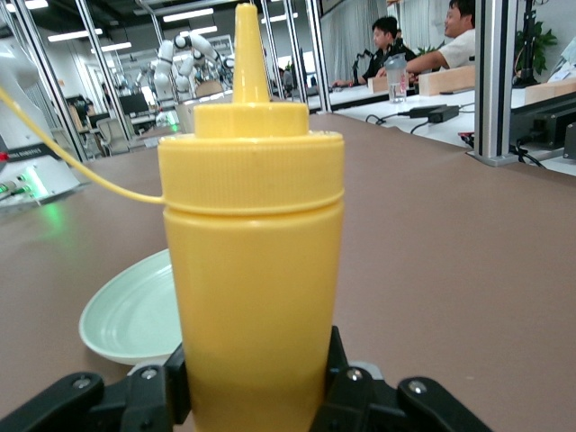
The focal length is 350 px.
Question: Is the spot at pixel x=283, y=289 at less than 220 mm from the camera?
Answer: yep

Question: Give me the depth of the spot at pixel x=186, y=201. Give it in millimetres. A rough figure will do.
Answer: ~92 mm

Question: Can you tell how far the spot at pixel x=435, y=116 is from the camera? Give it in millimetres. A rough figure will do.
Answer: ~969 mm

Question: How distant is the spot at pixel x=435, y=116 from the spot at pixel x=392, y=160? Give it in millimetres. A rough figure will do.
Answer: ~385 mm

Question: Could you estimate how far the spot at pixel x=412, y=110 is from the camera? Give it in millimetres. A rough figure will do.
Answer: ~1116 mm

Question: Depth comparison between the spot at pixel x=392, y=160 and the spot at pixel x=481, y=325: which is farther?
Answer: the spot at pixel x=392, y=160

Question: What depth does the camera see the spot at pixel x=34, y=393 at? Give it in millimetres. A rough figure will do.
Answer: ~270 mm

